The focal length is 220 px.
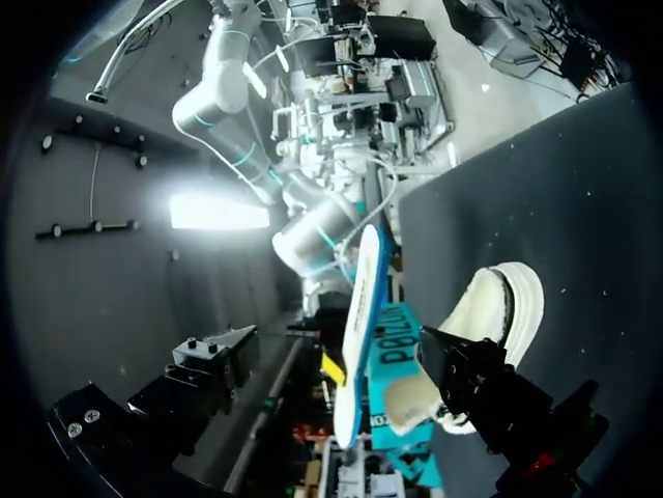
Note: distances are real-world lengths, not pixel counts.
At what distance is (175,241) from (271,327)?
350.2cm

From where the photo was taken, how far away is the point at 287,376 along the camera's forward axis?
13.243 ft

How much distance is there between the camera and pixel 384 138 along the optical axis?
2.89 m

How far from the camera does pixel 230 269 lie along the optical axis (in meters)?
3.61

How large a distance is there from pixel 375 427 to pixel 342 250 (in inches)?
16.53

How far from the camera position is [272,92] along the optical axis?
13.745 feet

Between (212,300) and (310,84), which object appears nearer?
(212,300)

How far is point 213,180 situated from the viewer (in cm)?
300.8

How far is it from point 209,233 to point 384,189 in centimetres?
289.9

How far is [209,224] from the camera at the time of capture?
2.22 m

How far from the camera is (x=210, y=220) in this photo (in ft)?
7.34

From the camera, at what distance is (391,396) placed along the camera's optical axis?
0.741 feet

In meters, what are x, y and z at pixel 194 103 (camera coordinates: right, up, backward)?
(-0.317, 0.335, -0.318)

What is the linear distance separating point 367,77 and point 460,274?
4647 millimetres

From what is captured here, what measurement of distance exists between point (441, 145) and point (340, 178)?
3.17 m

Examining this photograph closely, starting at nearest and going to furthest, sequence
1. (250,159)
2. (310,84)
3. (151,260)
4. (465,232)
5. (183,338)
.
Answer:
1. (465,232)
2. (250,159)
3. (151,260)
4. (183,338)
5. (310,84)

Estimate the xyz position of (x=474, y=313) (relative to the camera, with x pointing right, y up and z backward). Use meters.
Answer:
(0.146, -0.063, -0.193)

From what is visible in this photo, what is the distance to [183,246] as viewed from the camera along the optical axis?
248.4 centimetres

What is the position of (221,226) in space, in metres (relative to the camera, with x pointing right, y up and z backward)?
(-1.455, 0.350, -2.457)

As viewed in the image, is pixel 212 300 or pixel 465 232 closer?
pixel 465 232

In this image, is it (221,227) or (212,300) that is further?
(212,300)

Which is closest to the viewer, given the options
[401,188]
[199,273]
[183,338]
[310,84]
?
[401,188]

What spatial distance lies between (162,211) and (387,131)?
3291 millimetres
